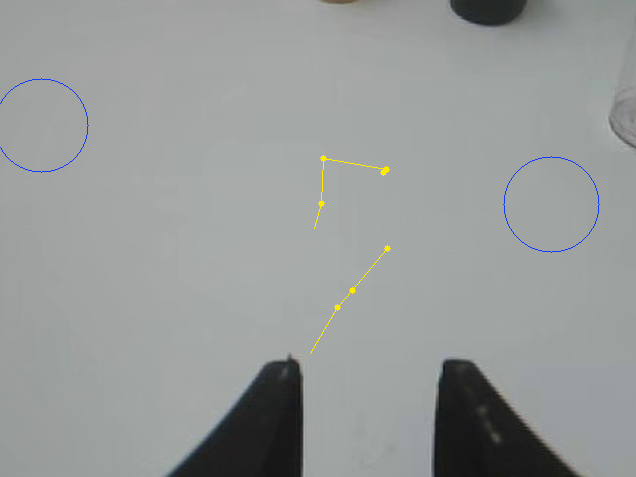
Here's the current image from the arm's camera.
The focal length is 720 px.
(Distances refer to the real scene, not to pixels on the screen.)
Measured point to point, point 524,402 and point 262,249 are 6.0 in apart.
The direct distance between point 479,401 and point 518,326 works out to 10.6 in.
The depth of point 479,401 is 3.9 in.
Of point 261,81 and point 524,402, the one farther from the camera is point 261,81.
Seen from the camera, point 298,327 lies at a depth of 14.0 in.
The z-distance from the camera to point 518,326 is 14.1 in.
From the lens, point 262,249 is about 15.2 in away.
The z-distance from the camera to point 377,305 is 14.4 in.
